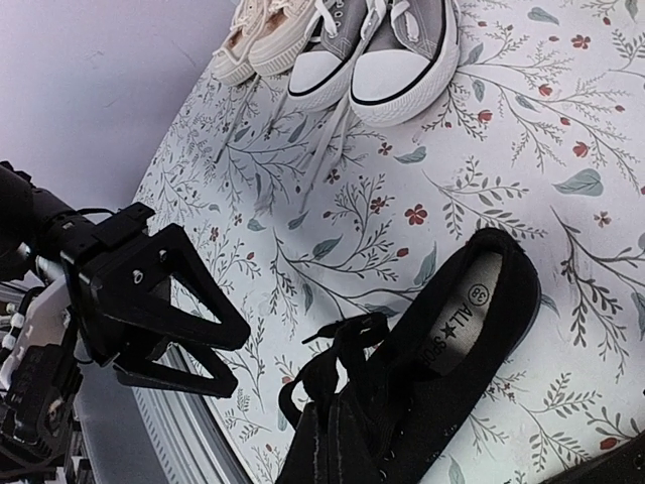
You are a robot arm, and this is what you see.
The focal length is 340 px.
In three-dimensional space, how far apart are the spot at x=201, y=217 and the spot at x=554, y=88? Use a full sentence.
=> The direct distance between the spot at x=201, y=217 and the spot at x=554, y=88 works out to 41.6 centimetres.
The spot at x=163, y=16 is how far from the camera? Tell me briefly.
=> The depth at the spot at x=163, y=16 is 54.4 centimetres.
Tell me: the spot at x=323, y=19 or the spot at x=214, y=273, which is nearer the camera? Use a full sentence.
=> Of the spot at x=323, y=19 and the spot at x=214, y=273, nearest the camera position is the spot at x=323, y=19.
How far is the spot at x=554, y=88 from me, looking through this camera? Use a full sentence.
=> The spot at x=554, y=88 lies at roughly 19.6 centimetres from the camera.
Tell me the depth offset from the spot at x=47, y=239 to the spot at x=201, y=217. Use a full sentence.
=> From the viewpoint, the spot at x=201, y=217 is farther than the spot at x=47, y=239 by approximately 26.4 centimetres.
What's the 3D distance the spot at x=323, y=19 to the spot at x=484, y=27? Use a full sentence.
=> The 3D distance between the spot at x=323, y=19 and the spot at x=484, y=27 comes to 16.1 centimetres.
